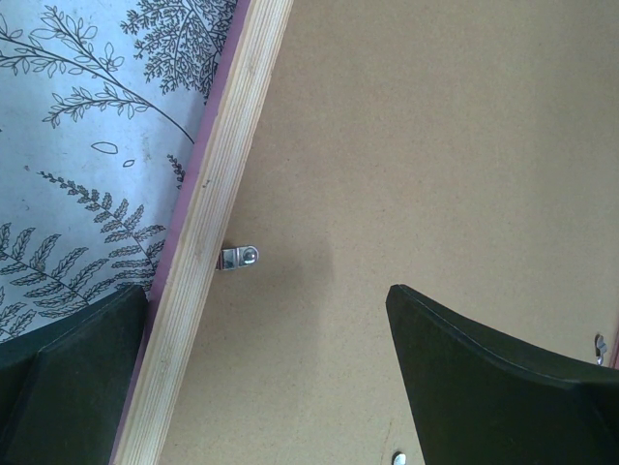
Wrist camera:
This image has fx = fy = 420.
**Please report the distance between the lens and pixel [4, 299].**
127 millimeters

**Which one is less deep in the scene, pixel [556, 361] or pixel [250, 431]?**
pixel [556, 361]

**How far from the camera would you say pixel [26, 301] is?**
131 millimeters

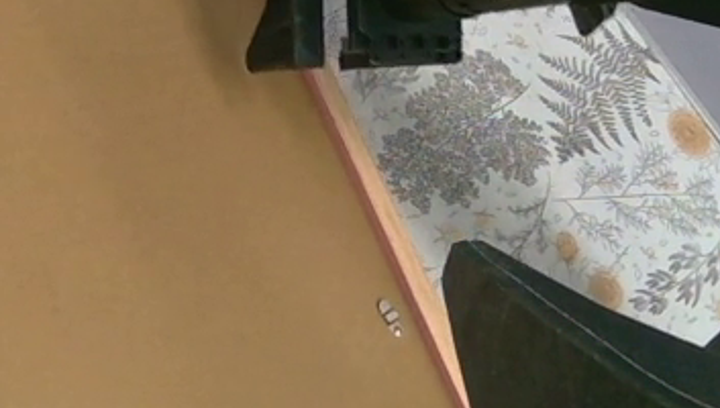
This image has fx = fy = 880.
**Please report the distance between the lens and pixel [706, 272].**
692 millimeters

**Which one is less deep in the scene, pixel [337, 209] or pixel [637, 84]?**
pixel [337, 209]

**How far from the camera would you say pixel [657, 227] is?**
684 millimeters

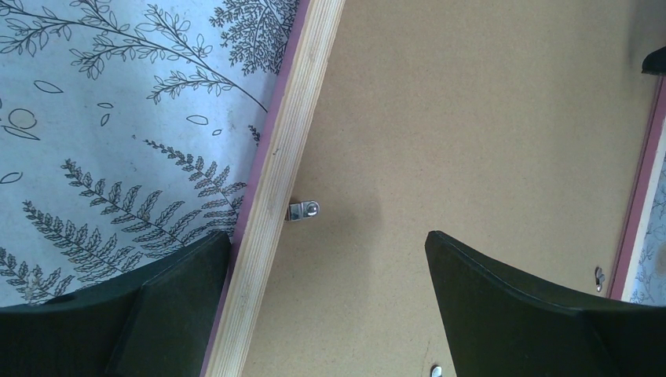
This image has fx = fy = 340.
**Please report the distance between the lens and pixel [144, 211].**
139 millimeters

**How far from the camera would you say pixel [520, 93] is?**
222 millimeters

